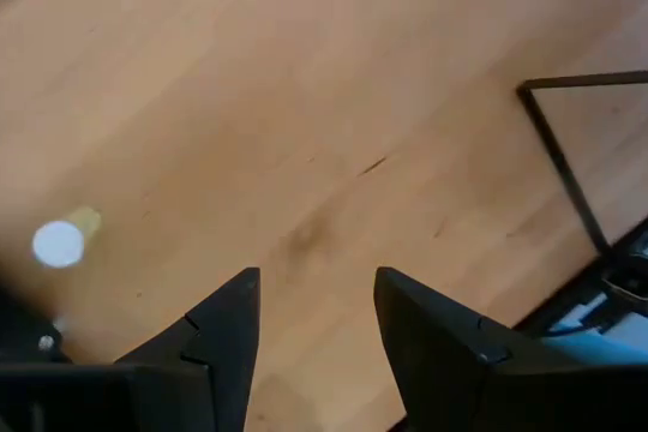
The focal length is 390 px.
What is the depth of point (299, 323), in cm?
34.3
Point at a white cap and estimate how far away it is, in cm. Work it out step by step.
Pixel: (58, 239)
Opposite edges: (33, 244), (84, 244)
Size in pixels = 84 - 33 = 51 px
Real size ~ 2.8 cm
Depth = focal length * real size / size in pixels = 390 * 2.8 / 51 = 21.4 cm
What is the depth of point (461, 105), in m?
0.321
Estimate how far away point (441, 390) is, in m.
0.069
